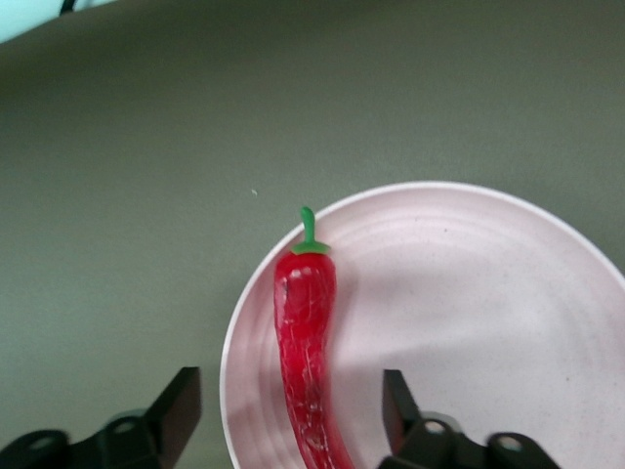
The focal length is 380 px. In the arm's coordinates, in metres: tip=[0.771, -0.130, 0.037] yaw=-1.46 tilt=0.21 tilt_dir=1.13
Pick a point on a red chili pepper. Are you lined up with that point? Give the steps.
Red chili pepper: at (308, 352)
Going straight down, the gripper lands at: (298, 372)
Gap right in the picture ~ 0.005 m
Gap up in the picture ~ 0.009 m
Picture right, in the arm's axes = (cos(yaw), sin(yaw)) = (cos(-1.46), sin(-1.46)) = (0.111, -0.994)
Picture up, in the arm's axes = (-sin(yaw), cos(yaw)) = (0.994, 0.111)
Move = gap right * picture right + gap up * picture up = 0.005 * (0.111, -0.994) + 0.009 * (0.994, 0.111) = (0.010, -0.004) m
Goal = tip + move = (0.771, -0.130) + (0.010, -0.004) = (0.781, -0.134) m
Length of the move = sqrt(0.010**2 + (-0.004)**2) = 0.011 m
Lined up (within 0.02 m)? 0.011 < 0.02, so yes
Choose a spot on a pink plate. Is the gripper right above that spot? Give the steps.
Pink plate: at (469, 322)
Going straight down, the gripper lands at: (298, 372)
Gap right in the picture ~ 0.082 m
Gap up in the picture ~ 0.019 m
Picture right, in the arm's axes = (cos(yaw), sin(yaw)) = (cos(-1.46), sin(-1.46)) = (0.111, -0.994)
Picture up, in the arm's axes = (-sin(yaw), cos(yaw)) = (0.994, 0.111)
Move = gap right * picture right + gap up * picture up = 0.082 * (0.111, -0.994) + 0.019 * (0.994, 0.111) = (0.028, -0.079) m
Goal = tip + move = (0.771, -0.130) + (0.028, -0.079) = (0.799, -0.209) m
Length of the move = sqrt(0.028**2 + (-0.079)**2) = 0.084 m
Lined up (within 0.02 m)? 0.084 >= 0.02, so no
